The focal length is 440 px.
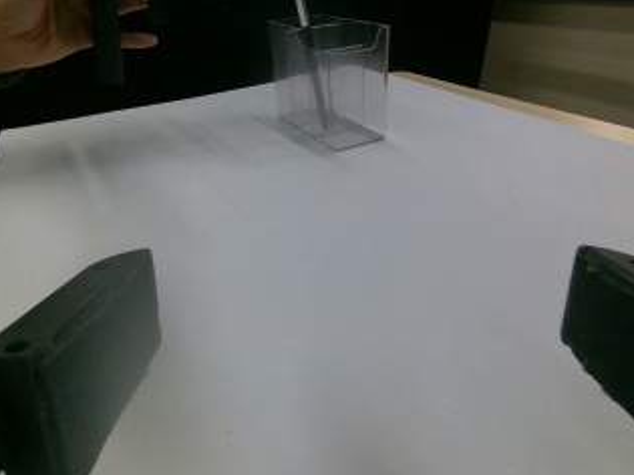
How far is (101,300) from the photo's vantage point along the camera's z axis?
70 mm

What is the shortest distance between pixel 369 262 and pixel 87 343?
0.662 feet

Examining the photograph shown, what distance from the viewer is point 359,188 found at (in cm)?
33.6

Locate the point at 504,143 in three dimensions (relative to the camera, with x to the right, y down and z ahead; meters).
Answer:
(0.168, -0.084, 0.388)

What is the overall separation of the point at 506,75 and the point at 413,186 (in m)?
1.436

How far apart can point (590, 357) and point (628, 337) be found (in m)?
0.012

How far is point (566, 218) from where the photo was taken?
279 millimetres

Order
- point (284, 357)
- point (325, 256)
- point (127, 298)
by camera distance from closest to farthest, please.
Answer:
point (127, 298) < point (284, 357) < point (325, 256)

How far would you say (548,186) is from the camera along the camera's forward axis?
0.317m

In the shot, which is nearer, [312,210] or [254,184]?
[312,210]

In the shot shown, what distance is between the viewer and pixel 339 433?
0.167m

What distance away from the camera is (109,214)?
1.080 ft

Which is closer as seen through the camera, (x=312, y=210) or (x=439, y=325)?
(x=439, y=325)

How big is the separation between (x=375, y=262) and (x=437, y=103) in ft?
1.014

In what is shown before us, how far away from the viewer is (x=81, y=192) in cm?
36.5

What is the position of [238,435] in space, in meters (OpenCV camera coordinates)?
(-0.030, 0.077, 0.170)

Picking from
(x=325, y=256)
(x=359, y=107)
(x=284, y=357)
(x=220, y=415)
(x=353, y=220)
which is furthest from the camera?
(x=359, y=107)

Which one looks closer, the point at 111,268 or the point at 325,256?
the point at 111,268

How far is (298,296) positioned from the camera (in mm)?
236

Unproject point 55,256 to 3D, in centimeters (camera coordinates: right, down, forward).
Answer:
(-17.1, 1.3, 28.6)

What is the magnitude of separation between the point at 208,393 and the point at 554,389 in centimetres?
14.3

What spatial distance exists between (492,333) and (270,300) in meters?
0.112

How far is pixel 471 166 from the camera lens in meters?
0.355
